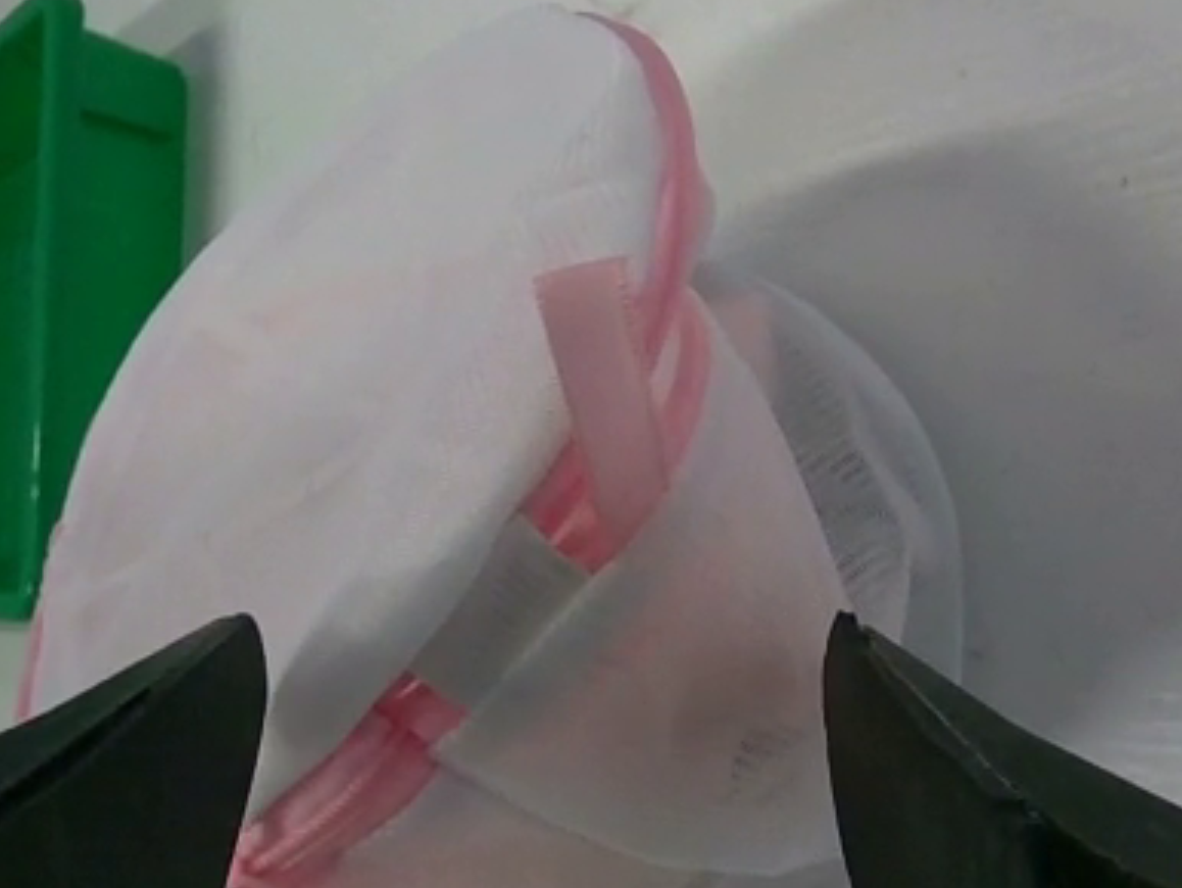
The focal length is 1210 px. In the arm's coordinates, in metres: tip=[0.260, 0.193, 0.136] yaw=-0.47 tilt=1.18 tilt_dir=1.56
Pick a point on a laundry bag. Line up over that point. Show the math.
Laundry bag: pixel (439, 424)
Where the gripper would land: (550, 651)
Error right in the picture ≈ -0.014 m
Error up in the picture ≈ 0.029 m
Picture right, in the arm's axes = (cos(yaw), sin(yaw)) = (cos(-0.47), sin(-0.47)) = (0.892, -0.453)
Picture up, in the arm's axes = (-sin(yaw), cos(yaw)) = (0.453, 0.892)
Move = error right · picture right + error up · picture up = -0.014 · (0.892, -0.453) + 0.029 · (0.453, 0.892) = (0.001, 0.032) m
Target = tip + move = (0.260, 0.193) + (0.001, 0.032) = (0.261, 0.225) m
Length of the move = √(0.001² + 0.032²) = 0.032 m
Lined up before moving (within 0.02 m)? 0.032 ≥ 0.02, so no
